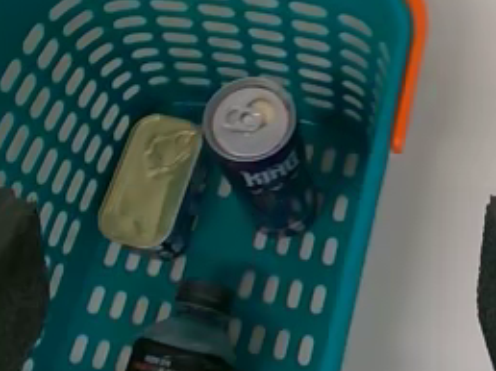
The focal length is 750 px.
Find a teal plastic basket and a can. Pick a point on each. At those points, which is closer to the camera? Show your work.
Teal plastic basket: pixel (89, 27), depth ≈ 52.3 cm
Can: pixel (250, 129), depth ≈ 43.7 cm
Comparison: 43.7 < 52.3
Closer: can
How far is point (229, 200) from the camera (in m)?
0.58
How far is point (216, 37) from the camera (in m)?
0.54
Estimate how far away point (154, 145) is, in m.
0.55
